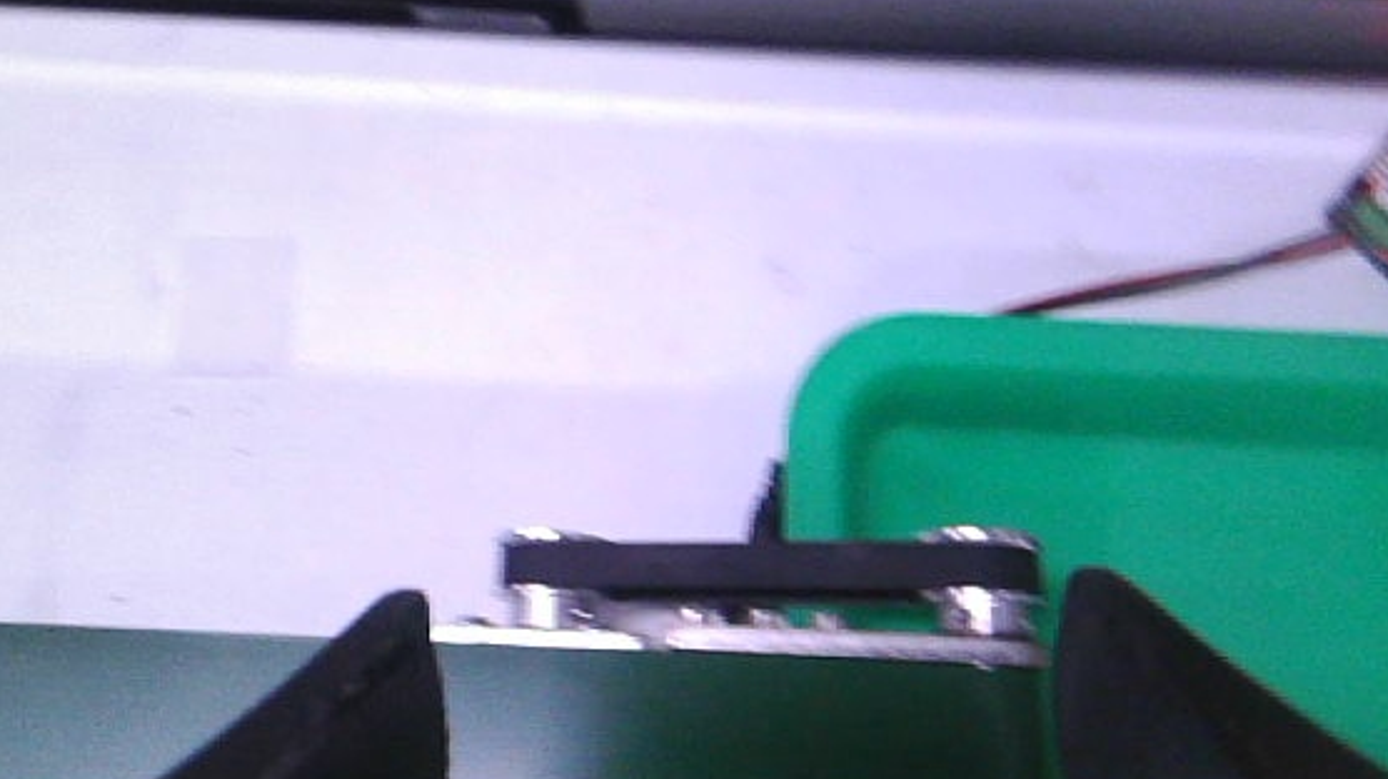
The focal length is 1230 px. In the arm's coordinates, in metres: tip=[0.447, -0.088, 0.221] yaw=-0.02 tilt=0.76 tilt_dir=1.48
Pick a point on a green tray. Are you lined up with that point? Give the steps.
Green tray: pixel (1329, 500)
Going straight down, the gripper lands at: (731, 773)
Offset right in the image ≈ 0.163 m
Offset up in the image ≈ 0.071 m
Image right, in the arm's axes = (cos(yaw), sin(yaw)) = (cos(-0.02), sin(-0.02)) = (1.000, -0.020)
Image up, in the arm's axes = (-sin(yaw), cos(yaw)) = (0.020, 1.000)
Move = offset right × image right + offset up × image up = 0.163 × (1.000, -0.020) + 0.071 × (0.020, 1.000) = (0.164, 0.068) m
Target = tip + move = (0.447, -0.088) + (0.164, 0.068) = (0.611, -0.020) m
Length of the move = √(0.164² + 0.068²) = 0.178 m
Lined up (within 0.02 m)? 0.178 ≥ 0.02, so no
